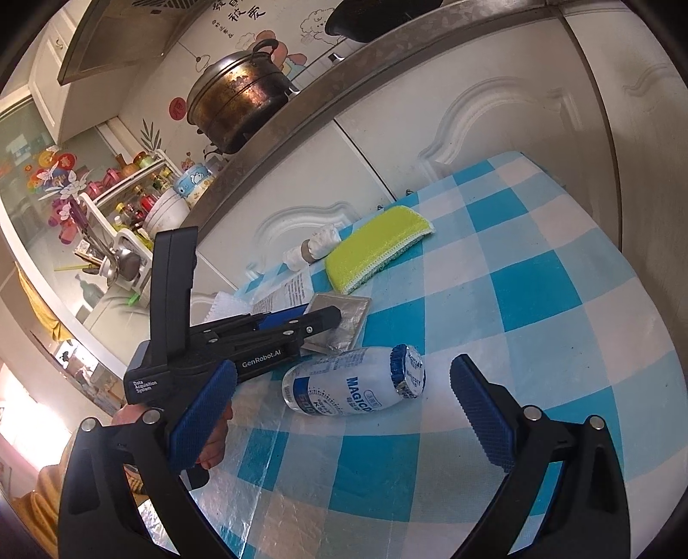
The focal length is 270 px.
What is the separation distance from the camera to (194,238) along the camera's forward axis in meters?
0.142

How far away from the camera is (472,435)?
0.113m

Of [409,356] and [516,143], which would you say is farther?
[516,143]

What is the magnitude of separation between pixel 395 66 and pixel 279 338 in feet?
1.110

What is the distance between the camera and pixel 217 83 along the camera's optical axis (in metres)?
0.406

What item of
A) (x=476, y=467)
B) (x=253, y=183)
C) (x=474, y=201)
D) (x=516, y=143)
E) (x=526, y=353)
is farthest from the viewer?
(x=253, y=183)

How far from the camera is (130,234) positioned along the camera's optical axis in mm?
530

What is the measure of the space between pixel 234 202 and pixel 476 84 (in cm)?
43.8

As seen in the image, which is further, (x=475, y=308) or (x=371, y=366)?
(x=475, y=308)

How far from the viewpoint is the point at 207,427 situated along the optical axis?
76mm

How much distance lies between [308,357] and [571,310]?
0.222 meters

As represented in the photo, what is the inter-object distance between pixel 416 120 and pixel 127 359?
3.398ft

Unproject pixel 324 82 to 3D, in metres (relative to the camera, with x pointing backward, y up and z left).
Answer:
(-0.264, 0.257, 0.027)

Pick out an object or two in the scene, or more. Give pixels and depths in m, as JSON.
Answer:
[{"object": "small white bottle", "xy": [352, 382], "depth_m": 0.145}]

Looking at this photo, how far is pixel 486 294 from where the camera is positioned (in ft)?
0.563

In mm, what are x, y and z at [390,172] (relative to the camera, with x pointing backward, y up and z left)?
(-364, 167, -66)

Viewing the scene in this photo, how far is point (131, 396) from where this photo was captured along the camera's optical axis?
111 mm

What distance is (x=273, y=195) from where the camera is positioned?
0.417m
